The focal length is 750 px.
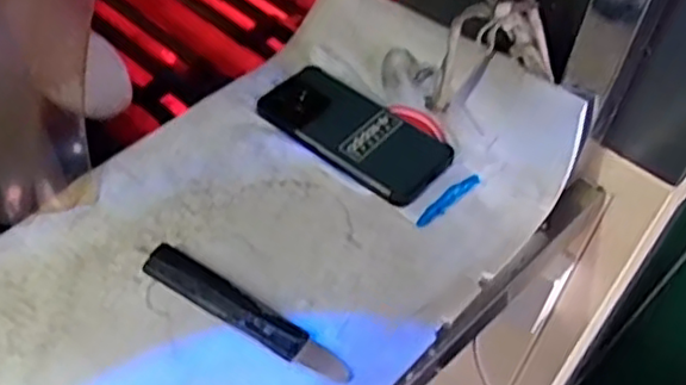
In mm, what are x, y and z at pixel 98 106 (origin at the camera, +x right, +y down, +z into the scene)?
(-228, -80, 694)

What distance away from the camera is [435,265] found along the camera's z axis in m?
0.585

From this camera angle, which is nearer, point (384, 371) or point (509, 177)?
point (384, 371)

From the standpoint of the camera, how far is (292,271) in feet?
1.859

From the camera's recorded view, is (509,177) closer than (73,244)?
No

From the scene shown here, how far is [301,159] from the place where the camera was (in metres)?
0.636

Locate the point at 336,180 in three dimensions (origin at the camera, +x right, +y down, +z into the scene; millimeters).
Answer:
(-5, -10, 625)

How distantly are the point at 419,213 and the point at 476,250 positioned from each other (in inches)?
2.11

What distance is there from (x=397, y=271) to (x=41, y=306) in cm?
25.9

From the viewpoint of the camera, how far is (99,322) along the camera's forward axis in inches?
20.70

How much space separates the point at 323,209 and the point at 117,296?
17.4 cm

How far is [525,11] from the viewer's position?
550mm

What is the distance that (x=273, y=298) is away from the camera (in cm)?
55.2

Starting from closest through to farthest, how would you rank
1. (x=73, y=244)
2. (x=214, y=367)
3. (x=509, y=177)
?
(x=214, y=367), (x=73, y=244), (x=509, y=177)

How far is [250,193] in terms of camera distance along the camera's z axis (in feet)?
2.008

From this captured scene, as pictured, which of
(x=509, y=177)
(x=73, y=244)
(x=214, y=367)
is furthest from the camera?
(x=509, y=177)

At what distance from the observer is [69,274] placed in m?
0.547

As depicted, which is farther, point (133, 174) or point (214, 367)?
point (133, 174)

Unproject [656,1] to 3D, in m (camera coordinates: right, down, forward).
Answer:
(0.215, -0.131, 0.525)

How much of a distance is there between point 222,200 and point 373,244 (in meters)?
0.127

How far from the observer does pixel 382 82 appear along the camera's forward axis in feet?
2.277

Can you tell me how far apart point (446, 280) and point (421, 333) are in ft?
0.189

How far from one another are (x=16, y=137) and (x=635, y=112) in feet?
1.616
